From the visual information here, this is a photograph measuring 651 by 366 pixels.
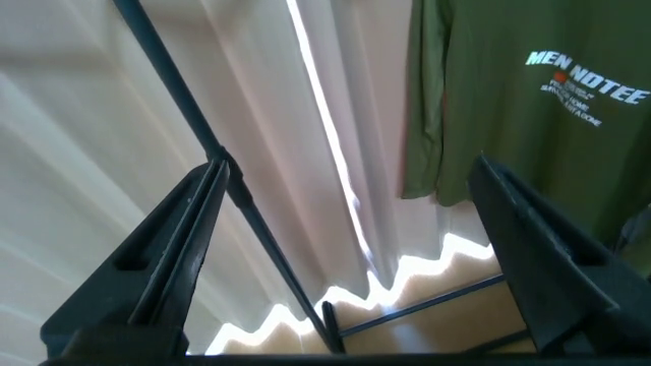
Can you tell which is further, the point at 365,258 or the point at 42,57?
the point at 365,258

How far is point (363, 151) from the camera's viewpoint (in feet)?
2.142

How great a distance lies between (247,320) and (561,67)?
3.348 ft

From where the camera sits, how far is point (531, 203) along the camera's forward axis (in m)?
0.126

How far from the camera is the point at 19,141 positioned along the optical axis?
522 millimetres

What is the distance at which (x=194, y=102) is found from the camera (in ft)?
1.153

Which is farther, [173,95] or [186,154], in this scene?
[186,154]

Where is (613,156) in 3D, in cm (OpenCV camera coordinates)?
(41.2, -3.7, 46.6)

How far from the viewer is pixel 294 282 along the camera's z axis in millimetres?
622

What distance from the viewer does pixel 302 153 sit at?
66.4cm

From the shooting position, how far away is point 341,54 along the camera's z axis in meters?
0.504

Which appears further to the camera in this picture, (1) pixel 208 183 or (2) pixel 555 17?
(2) pixel 555 17

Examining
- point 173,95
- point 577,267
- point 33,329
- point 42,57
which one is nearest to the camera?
point 577,267

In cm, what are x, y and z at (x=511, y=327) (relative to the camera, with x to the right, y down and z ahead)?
(53.3, 41.1, 93.1)

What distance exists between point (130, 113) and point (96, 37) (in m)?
0.119

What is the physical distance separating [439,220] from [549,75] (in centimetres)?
52.3

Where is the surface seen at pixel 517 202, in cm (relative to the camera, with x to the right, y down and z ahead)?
(7.4, 0.8, 12.5)

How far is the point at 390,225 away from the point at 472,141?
38.4 centimetres

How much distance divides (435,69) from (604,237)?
1.430ft

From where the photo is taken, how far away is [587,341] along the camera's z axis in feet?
0.297

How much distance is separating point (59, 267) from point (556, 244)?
877 mm

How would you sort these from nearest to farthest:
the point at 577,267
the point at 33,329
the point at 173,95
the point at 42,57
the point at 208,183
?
the point at 577,267
the point at 208,183
the point at 173,95
the point at 42,57
the point at 33,329

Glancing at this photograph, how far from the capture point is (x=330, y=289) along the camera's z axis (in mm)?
1120
